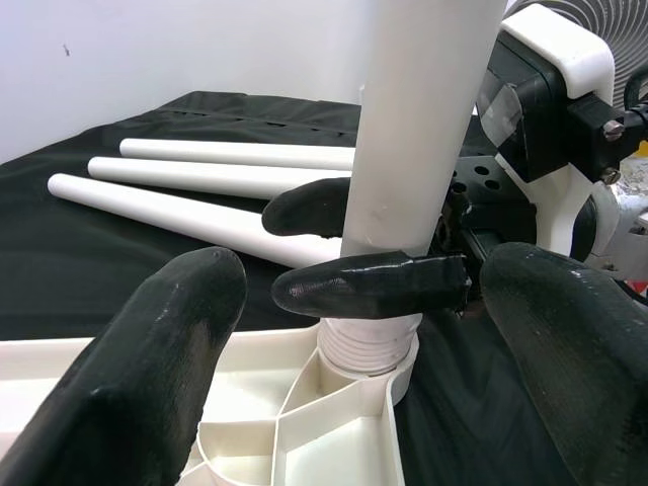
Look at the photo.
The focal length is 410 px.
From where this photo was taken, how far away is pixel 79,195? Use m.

0.457 meters.

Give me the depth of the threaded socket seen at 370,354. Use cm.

21.9 centimeters.

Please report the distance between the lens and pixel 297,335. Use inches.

10.2 inches.

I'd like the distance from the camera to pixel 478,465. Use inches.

9.3 inches.

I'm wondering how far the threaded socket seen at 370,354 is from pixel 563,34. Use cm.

16.2 centimeters.

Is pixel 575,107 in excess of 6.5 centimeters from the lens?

Yes.

